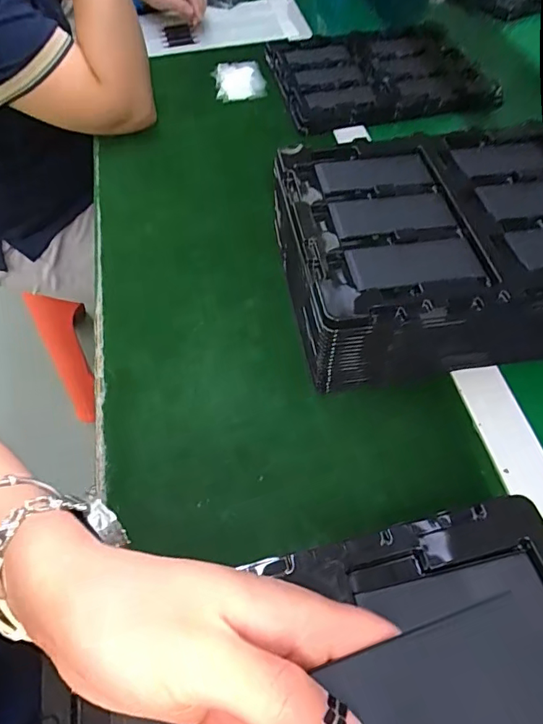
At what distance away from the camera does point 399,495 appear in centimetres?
36.2

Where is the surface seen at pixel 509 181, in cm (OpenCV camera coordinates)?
(21.0, -15.9, 42.8)

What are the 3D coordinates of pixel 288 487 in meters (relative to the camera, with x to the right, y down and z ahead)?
(0.013, 0.096, 0.372)

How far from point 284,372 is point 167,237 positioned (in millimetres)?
213

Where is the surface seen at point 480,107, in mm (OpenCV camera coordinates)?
(270, -329, 629)

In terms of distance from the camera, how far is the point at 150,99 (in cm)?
64.5

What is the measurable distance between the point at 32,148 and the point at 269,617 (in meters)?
0.683

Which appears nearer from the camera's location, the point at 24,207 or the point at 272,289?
the point at 272,289

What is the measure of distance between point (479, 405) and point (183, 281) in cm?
30.0

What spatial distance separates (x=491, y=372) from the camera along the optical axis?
41.3 cm

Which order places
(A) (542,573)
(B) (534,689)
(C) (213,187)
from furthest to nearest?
(C) (213,187) → (A) (542,573) → (B) (534,689)

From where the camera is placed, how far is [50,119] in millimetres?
604

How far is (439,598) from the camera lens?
257 millimetres

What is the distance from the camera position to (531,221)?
39.7 centimetres

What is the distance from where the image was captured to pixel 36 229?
767mm

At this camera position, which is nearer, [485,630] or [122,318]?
[485,630]

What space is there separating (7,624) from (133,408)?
0.708ft

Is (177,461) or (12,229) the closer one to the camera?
(177,461)

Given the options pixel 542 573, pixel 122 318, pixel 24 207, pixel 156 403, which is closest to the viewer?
pixel 542 573

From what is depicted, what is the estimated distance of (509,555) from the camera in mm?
270

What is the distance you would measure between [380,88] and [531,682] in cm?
66.5

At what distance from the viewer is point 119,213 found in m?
0.544

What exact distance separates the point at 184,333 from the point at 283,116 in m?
0.341
